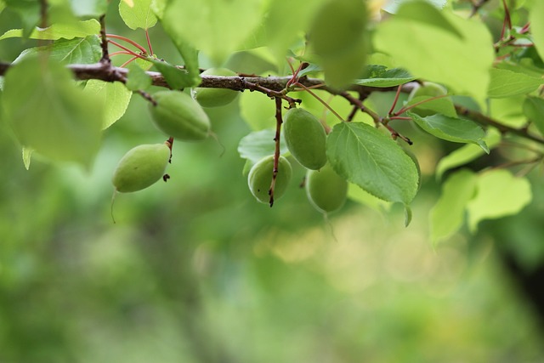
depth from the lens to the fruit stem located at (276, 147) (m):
0.480
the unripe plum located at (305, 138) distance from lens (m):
0.464
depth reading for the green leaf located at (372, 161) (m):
0.457
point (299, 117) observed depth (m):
0.466
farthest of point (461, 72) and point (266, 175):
point (266, 175)
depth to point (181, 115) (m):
0.419
